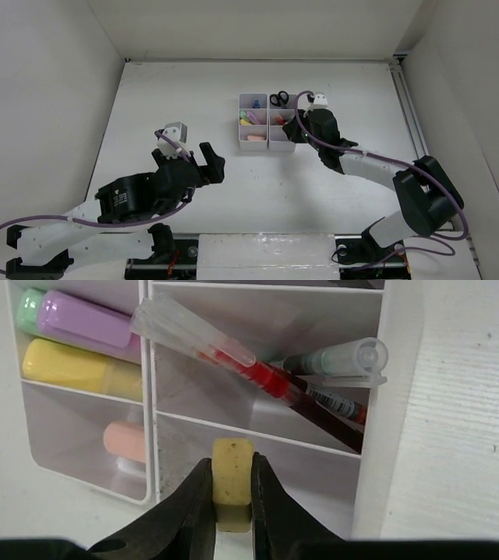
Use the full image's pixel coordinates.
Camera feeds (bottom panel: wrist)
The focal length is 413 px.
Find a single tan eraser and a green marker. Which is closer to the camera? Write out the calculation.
Single tan eraser: pixel (230, 457), depth ≈ 13.3 cm
Green marker: pixel (27, 308), depth ≈ 21.1 cm
Compare the depths: 13.3 < 21.1
Closer to the camera: single tan eraser
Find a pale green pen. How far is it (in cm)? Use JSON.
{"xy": [331, 357], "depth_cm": 14.5}
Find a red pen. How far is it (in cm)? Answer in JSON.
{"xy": [264, 376], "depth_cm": 17.3}
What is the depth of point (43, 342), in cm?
22.1
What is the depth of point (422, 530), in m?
0.21
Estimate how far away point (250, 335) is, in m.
0.18
